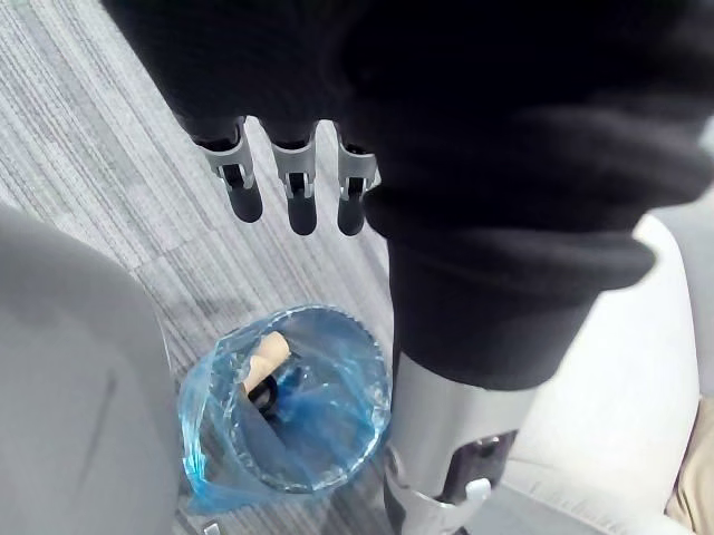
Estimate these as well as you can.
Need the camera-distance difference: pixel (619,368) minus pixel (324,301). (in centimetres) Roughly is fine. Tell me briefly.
Looks like -20 centimetres.
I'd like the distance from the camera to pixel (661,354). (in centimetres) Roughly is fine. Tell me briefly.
56 centimetres.
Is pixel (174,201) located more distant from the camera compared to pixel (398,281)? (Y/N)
Y
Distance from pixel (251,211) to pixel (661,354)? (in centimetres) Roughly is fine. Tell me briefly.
Roughly 70 centimetres.
